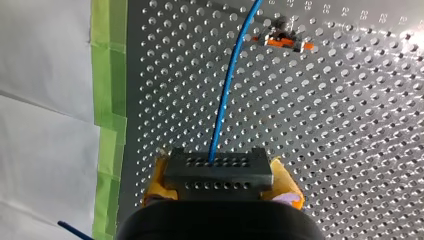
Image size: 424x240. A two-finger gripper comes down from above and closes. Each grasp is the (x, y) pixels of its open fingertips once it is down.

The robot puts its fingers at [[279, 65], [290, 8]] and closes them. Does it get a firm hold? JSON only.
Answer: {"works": true}

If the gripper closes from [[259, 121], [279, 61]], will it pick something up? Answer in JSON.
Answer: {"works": false, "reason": "misses"}

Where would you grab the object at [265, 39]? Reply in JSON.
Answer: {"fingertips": [[279, 58], [289, 16]]}

